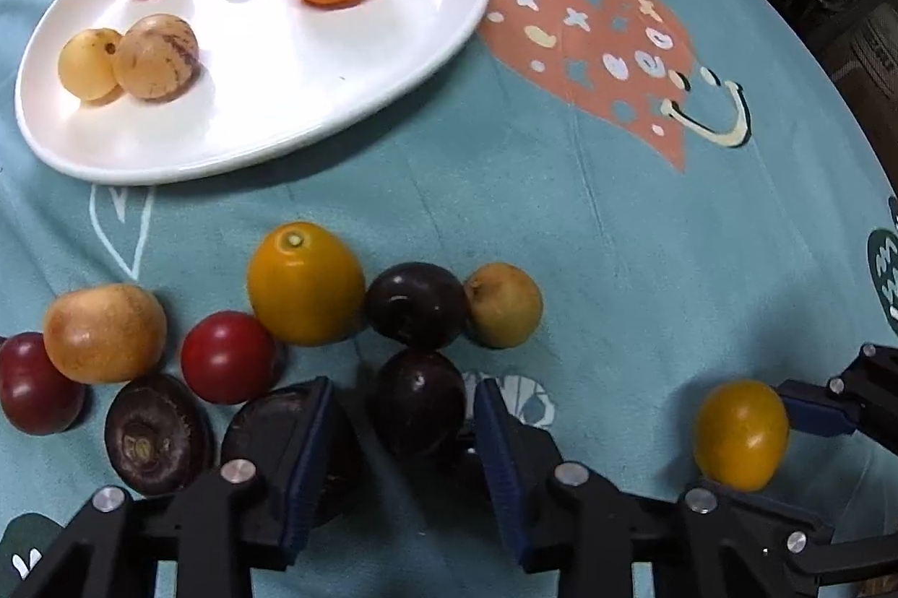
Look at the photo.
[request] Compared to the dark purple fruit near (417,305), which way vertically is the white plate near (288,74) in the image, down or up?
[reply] up
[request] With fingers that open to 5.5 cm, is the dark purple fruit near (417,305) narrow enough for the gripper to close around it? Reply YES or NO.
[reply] YES
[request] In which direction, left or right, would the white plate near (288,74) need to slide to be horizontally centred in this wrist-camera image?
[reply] right
